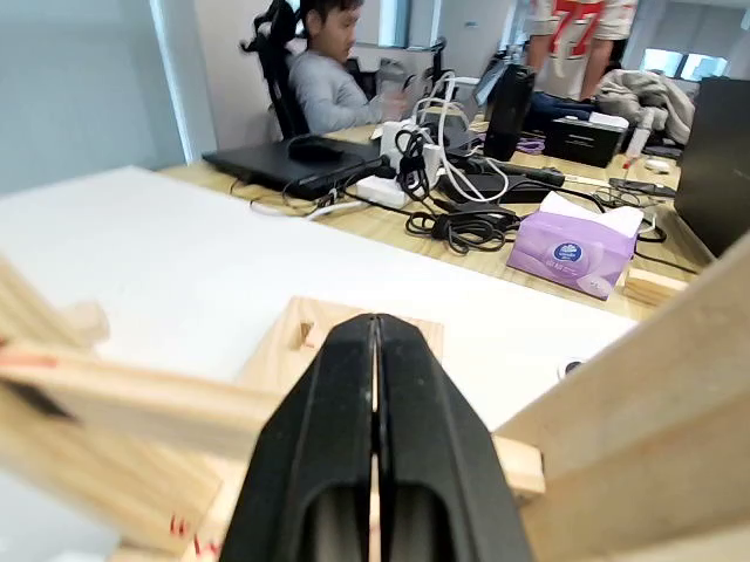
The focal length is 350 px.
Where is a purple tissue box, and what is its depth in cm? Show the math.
Pixel: (574, 252)
Endpoints: (560, 284), (583, 219)
Apparent span = √((583 - 560)² + (284 - 219)²) = 69 px
Physical span ≈ 7.8 cm
Depth = focal length · physical span / apparent span = 350 · 7.8 / 69 = 39.6 cm
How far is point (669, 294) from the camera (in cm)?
40.1
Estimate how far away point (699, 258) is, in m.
0.51
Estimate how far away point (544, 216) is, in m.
0.43
